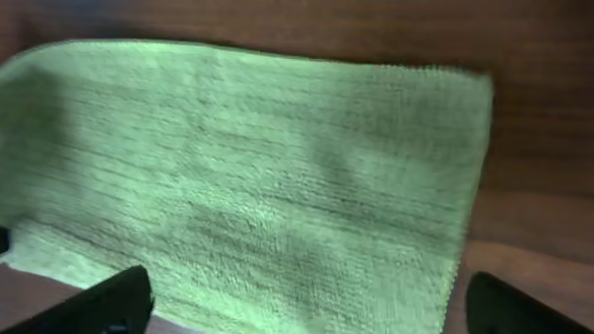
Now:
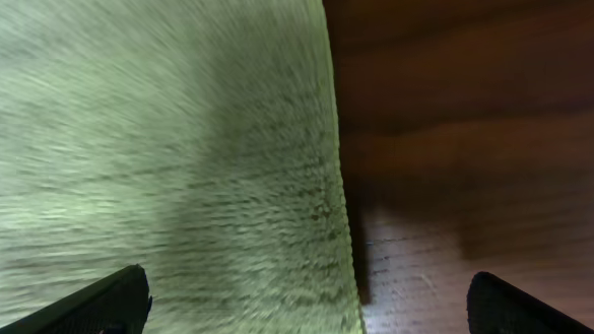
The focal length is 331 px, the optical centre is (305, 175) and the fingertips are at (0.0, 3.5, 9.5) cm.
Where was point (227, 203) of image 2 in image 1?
[363, 252]
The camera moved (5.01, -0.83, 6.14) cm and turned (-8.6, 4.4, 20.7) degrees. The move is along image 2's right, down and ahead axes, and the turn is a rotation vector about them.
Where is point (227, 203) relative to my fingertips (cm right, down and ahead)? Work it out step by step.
Match in image 1: (363, 252)
Lens distortion: small
With the camera's turn undone = (363, 252) rotated by (8.6, -4.4, -20.7) degrees = (351, 181)
Disparity in x = 351 - 227 = 124 px
Pixels from centre = 351 - 305 = 46 px
Depth = (focal length * move right - pixels from centre * move ahead) / disparity = (331 * 5.01 - 46 * 6.14) / 124 = (1658.31 - 282.44) / 124 = 1375.87 / 124 = 11.1 cm
Right of the camera = (x - centre x) * depth / focal length = (227 - 305) * 11.1 / 331 = -2.6 cm
Down from the camera = (y - centre y) * depth / focal length = (203 - 175) * 11.1 / 331 = 0.9 cm
Offset = (right, down, depth) - fingertips = (-2.6, 0.9, 11.1) - (0.0, 3.5, 9.5) = (-2.6, -2.6, 1.6) cm
Between the fingers? no
